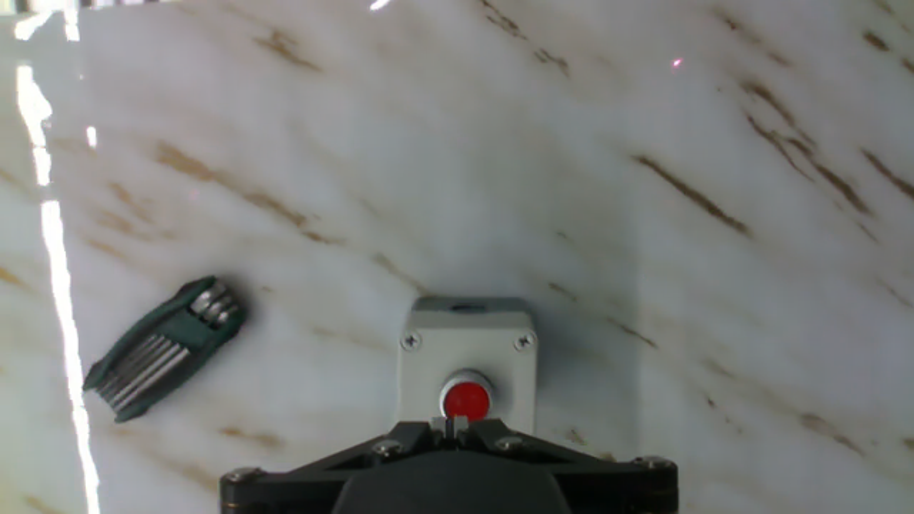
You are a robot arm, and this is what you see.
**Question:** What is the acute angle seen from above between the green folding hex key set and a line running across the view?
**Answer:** Approx. 43°

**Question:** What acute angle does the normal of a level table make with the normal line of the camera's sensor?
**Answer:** Approx. 9°

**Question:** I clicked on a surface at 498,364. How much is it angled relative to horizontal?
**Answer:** Approx. 4°

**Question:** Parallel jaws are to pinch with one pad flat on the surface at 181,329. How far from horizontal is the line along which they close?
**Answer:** Approx. 86°

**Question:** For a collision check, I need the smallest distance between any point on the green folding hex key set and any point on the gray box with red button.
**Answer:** Approx. 10.7 centimetres

